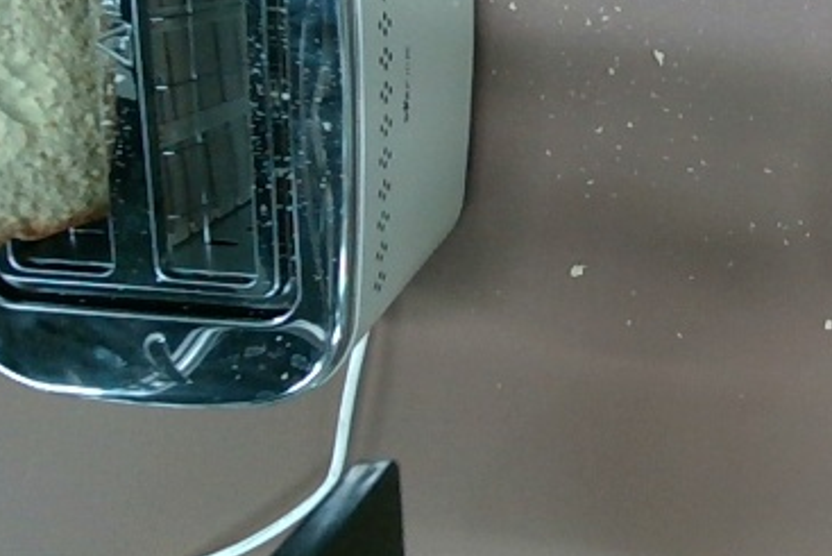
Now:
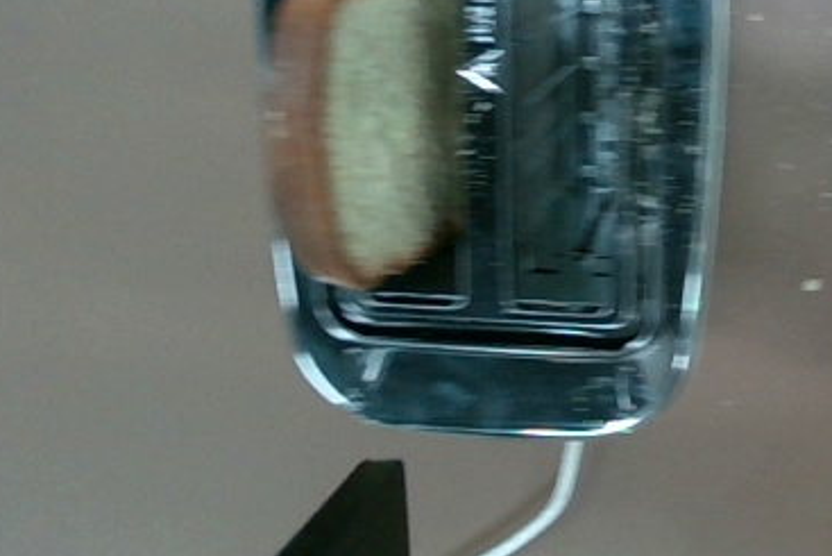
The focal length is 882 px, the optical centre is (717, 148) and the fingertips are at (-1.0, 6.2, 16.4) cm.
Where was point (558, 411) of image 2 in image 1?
[215, 378]
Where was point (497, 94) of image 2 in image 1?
[127, 66]
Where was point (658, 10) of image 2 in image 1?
out of view
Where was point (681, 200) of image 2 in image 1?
[319, 175]
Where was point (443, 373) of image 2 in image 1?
[93, 338]
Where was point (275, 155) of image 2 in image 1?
out of view
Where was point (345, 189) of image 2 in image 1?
out of view
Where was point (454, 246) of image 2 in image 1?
[107, 215]
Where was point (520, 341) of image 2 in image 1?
[174, 310]
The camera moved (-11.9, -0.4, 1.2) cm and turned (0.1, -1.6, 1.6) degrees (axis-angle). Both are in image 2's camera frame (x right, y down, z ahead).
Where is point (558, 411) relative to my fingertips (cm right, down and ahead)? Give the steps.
Same point in image 1: (215, 378)
Lens distortion: small
Without the rotation = (215, 378) rotated by (-0.1, 1.6, -1.6) degrees = (253, 390)
Parallax in x = 253 - 558 = -305 px
Pixels from centre = 253 - 717 = -464 px
Depth = (focal length * move right - pixels from centre * move ahead) / parallax = (882 * (-11.9) - (-464) * 1.2) / (-305) = (-10495.8 - (-556.8)) / (-305) = -9939 / (-305) = 32.6 cm
Right of the camera = (x - centre x) * depth / focal length = (558 - 717) * 32.6 / 882 = -5.9 cm
Down from the camera = (y - centre y) * depth / focal length = (411 - 148) * 32.6 / 882 = 9.7 cm
From the fingertips = (right, down, depth) - fingertips = (-5.9, 9.7, 32.6) - (-1.0, 6.2, 16.4) = (-4.9, 3.5, 16.2) cm
Between the fingers? no
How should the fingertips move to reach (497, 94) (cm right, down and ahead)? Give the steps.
Same point in image 1: (127, 66)
Lens distortion: small
Without the rotation = (127, 66) rotated by (-0.1, 1.6, -1.6) degrees = (160, 85)
Parallax in x = 160 - 497 = -337 px
Pixels from centre = 160 - 717 = -557 px
Depth = (focal length * move right - pixels from centre * move ahead) / parallax = (882 * (-11.9) - (-557) * 1.2) / (-337) = (-10495.8 - (-668.4)) / (-337) = -9827.4 / (-337) = 29.2 cm
Right of the camera = (x - centre x) * depth / focal length = (497 - 717) * 29.2 / 882 = -7.3 cm
Down from the camera = (y - centre y) * depth / focal length = (94 - 148) * 29.2 / 882 = -1.8 cm
From the fingertips = (right, down, depth) - fingertips = (-7.3, -1.8, 29.2) - (-1.0, 6.2, 16.4) = (-6.3, -8.0, 12.8) cm
Between the fingers? no
